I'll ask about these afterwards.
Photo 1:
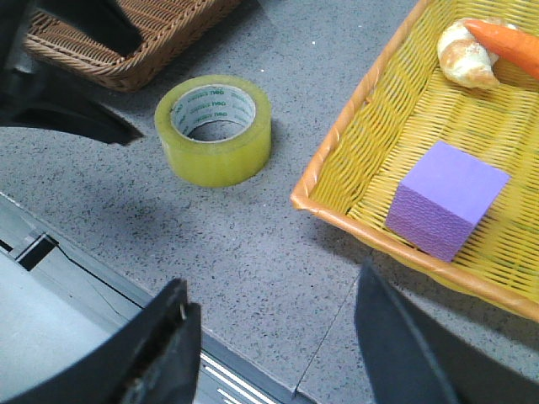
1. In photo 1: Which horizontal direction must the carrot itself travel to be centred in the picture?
left
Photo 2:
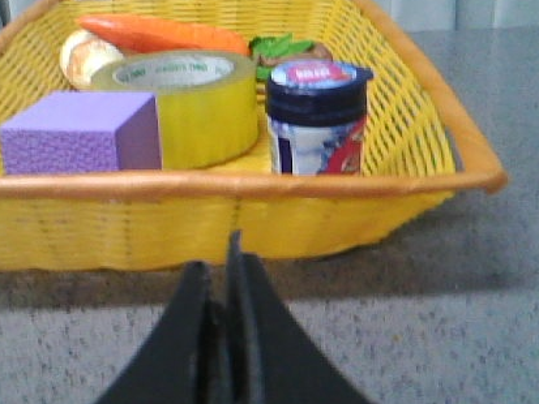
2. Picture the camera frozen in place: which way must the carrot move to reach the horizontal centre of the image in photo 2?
right
